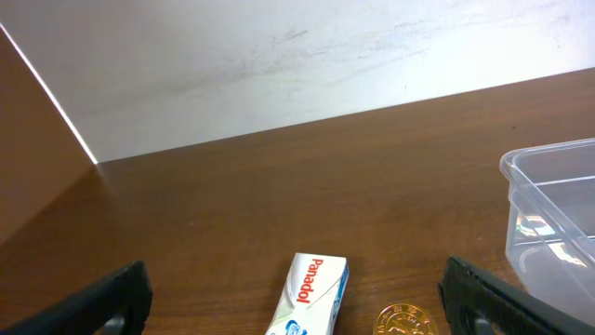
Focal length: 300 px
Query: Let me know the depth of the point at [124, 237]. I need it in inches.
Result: roughly 16.7 in
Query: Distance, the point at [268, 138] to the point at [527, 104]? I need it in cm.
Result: roughly 45.3 cm
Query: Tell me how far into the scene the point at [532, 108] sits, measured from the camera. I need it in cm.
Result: roughly 47.4 cm
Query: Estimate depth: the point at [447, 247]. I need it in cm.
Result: roughly 29.0 cm
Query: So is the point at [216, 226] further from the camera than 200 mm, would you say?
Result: yes
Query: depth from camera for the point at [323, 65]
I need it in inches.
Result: roughly 22.5 in
